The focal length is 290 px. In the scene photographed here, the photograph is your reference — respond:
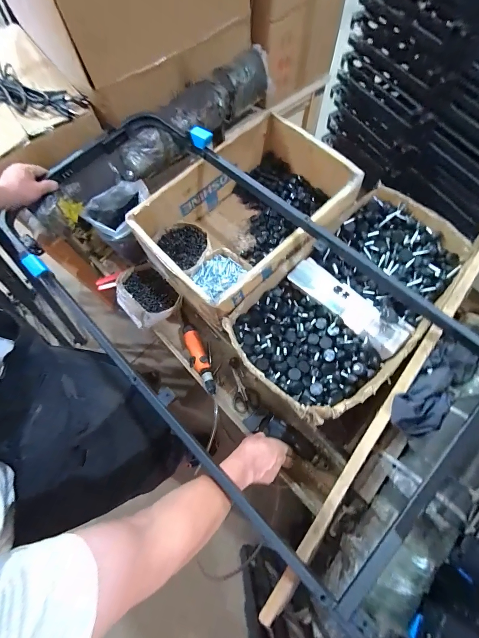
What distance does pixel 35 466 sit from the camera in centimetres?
35.5

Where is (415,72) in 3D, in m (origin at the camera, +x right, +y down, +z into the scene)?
(0.690, -0.964, 1.121)

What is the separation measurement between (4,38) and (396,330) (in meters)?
1.39

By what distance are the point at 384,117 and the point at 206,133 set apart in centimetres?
105.4

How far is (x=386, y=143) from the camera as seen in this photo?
1318mm

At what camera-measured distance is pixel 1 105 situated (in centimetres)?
73.4

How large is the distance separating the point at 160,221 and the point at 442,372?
761 millimetres

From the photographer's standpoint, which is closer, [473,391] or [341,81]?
[473,391]

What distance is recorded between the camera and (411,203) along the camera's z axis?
72.6 centimetres

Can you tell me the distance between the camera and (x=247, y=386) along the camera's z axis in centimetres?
76.7

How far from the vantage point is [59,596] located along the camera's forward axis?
242 mm

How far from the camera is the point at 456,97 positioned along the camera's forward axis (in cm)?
101.7

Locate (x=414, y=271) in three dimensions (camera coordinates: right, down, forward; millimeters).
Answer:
(446, -121, 733)

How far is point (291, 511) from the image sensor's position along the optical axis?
45.18 inches

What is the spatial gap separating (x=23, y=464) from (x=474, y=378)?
0.72 metres

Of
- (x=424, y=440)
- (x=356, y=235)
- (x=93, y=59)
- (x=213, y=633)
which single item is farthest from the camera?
(x=213, y=633)

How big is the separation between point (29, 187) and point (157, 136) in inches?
14.22

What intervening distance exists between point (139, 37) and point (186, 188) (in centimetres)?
54.1

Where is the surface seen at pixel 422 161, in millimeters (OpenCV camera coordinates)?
(768, -660, 1203)

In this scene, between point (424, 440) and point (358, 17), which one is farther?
point (358, 17)

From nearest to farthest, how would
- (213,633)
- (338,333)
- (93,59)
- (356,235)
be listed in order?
1. (338,333)
2. (356,235)
3. (93,59)
4. (213,633)

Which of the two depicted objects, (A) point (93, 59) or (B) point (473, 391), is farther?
(A) point (93, 59)

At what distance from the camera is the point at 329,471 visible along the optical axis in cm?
68.4
